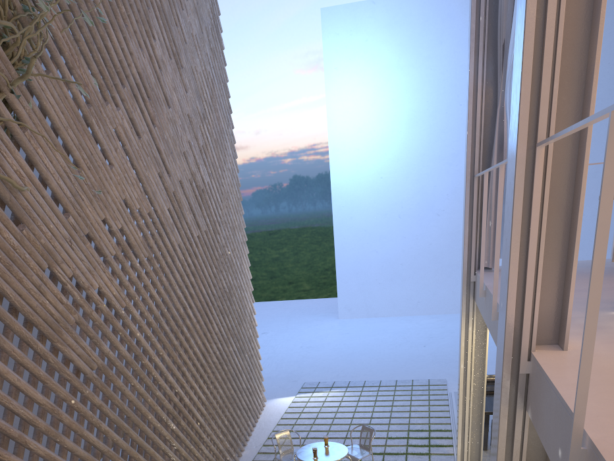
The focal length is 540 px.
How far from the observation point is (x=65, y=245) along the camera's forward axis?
2.06 metres

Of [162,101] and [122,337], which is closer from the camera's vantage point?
[122,337]

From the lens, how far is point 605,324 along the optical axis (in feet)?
5.46

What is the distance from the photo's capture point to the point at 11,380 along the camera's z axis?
61.9 inches

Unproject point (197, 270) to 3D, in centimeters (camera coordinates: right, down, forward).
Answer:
(-70, 24, 369)

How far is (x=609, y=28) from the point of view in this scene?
8.87m

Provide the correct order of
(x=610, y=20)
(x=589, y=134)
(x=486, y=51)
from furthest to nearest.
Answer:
(x=610, y=20)
(x=486, y=51)
(x=589, y=134)

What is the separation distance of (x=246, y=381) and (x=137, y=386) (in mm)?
2298

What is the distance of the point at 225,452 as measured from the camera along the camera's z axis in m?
3.66

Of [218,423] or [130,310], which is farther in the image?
[218,423]

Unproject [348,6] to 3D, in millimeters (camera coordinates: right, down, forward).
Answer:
(587, -2933, 9551)

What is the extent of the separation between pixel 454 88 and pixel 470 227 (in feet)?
21.1

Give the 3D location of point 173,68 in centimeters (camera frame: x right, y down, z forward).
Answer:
(-78, -87, 378)

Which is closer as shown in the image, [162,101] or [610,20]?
[162,101]

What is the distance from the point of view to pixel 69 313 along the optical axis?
1982 mm

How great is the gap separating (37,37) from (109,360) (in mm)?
1101

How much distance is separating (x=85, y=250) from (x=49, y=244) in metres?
0.25

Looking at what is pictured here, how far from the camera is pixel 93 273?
2230 millimetres

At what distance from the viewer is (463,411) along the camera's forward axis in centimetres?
330

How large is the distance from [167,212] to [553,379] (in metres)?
2.47

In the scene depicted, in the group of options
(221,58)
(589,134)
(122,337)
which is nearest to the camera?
(589,134)

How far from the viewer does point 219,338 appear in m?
3.98

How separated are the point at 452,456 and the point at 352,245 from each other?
6.03 meters
